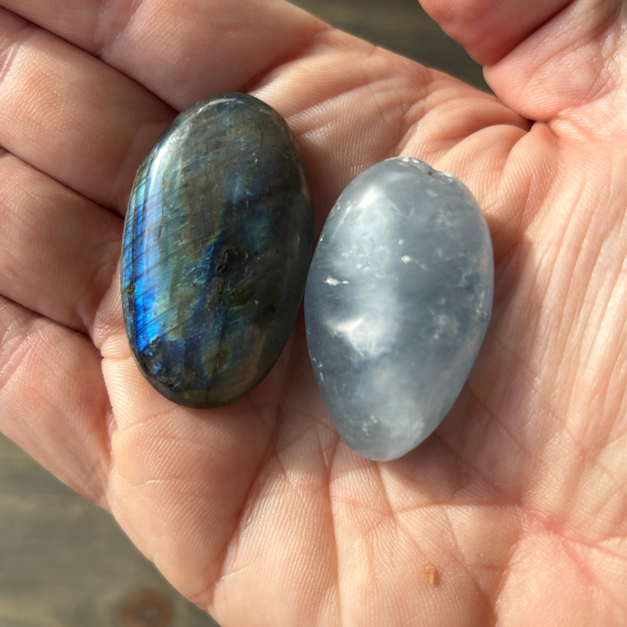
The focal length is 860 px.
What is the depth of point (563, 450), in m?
0.127
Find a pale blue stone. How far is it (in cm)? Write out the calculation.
Position in the image: (397, 303)
Edge pixels: (375, 459), (417, 160)
Size in the image = sqrt((417 - 375)^2 + (459 - 160)^2) = 302 px
Physical size: about 4.4 cm
Depth = focal length * physical size / size in the image = 860 * 4.4 / 302 = 12.5 cm
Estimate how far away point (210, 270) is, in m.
0.130
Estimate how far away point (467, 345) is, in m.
0.125
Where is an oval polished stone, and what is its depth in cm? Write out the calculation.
Position in the image: (217, 251)
Edge pixels: (194, 404), (239, 93)
Size in the image = sqrt((239 - 194)^2 + (404 - 93)^2) = 314 px
Physical size: about 4.8 cm
Depth = focal length * physical size / size in the image = 860 * 4.8 / 314 = 13.1 cm
